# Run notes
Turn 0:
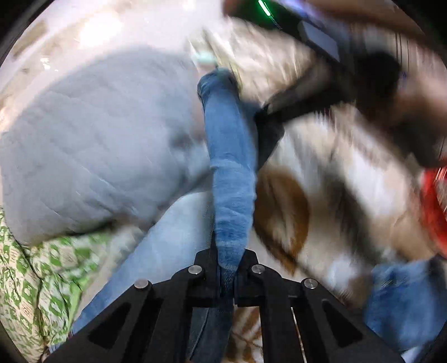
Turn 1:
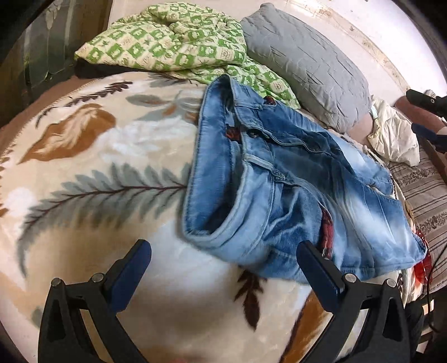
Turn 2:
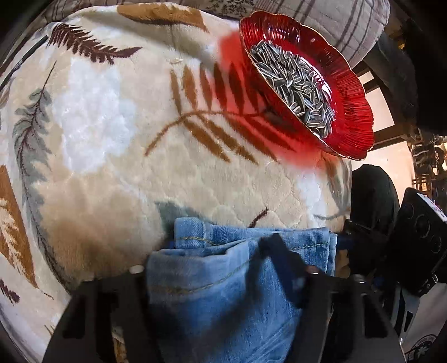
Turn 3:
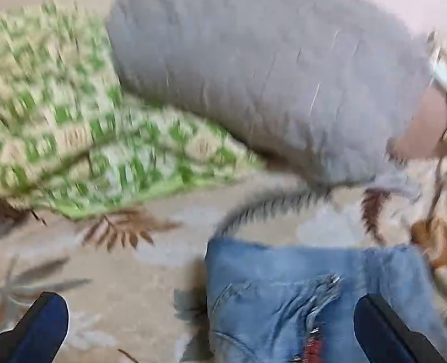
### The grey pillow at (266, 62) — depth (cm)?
49.0 cm

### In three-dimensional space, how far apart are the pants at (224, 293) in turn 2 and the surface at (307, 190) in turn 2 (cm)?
11.5 cm

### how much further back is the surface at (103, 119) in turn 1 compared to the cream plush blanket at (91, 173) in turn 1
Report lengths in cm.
3.2 cm

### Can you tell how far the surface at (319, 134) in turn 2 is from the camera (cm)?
15.6 cm

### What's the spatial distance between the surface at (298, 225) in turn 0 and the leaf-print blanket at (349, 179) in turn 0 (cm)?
11.2 cm

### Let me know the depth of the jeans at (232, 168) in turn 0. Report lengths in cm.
11.4 cm

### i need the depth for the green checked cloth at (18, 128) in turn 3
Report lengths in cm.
41.3 cm

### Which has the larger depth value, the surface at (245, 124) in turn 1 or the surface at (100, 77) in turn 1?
The surface at (100, 77) in turn 1

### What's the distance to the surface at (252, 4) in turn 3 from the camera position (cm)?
51.6 cm

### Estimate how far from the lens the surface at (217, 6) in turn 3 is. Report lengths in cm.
51.6 cm

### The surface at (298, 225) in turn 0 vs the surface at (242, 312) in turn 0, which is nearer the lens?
The surface at (242, 312) in turn 0

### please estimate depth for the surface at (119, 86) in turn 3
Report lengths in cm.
49.9 cm

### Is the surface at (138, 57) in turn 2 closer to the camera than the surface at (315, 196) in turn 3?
Yes

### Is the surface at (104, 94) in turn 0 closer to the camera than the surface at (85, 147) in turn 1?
No

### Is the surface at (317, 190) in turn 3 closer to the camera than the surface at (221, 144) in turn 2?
No

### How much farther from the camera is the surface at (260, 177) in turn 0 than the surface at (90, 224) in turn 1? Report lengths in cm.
14.8 cm

